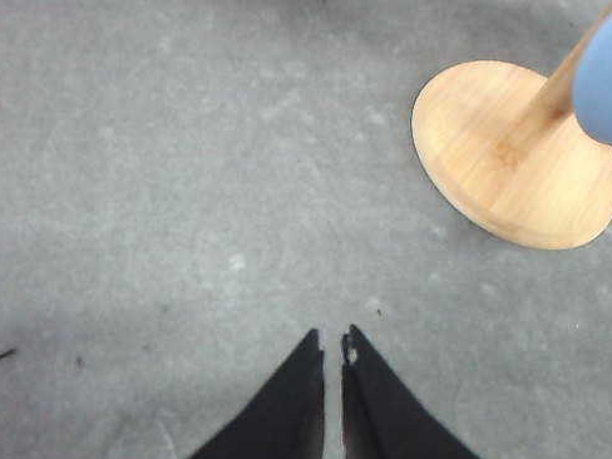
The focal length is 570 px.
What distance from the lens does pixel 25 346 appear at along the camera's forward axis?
0.856 feet

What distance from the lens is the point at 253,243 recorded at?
312mm

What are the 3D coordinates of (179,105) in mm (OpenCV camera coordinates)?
(-76, -75, 345)

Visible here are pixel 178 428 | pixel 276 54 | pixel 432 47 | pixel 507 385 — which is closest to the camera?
pixel 178 428

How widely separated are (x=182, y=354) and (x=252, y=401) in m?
0.186

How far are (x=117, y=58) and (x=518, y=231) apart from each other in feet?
0.880

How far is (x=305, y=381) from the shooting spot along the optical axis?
103 millimetres

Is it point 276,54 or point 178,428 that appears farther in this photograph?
point 276,54

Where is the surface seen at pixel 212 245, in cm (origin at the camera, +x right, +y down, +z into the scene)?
(-4.9, 0.8, 30.5)

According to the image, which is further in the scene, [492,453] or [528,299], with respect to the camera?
[528,299]

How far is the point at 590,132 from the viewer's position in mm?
257

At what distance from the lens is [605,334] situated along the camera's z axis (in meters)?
0.336

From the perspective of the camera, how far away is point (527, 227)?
349 mm

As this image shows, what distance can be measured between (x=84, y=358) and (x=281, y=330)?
9.1 cm

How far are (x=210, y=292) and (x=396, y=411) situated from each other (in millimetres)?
210

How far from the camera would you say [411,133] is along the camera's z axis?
37.9 centimetres

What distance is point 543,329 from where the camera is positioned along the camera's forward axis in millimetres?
328

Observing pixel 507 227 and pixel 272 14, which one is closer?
pixel 507 227

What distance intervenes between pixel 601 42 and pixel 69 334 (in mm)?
265

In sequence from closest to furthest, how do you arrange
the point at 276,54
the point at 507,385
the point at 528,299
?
the point at 507,385
the point at 528,299
the point at 276,54

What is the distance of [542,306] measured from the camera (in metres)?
0.336

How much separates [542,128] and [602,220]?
7.5 cm

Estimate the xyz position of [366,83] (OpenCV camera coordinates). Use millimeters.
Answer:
(42, -102, 392)
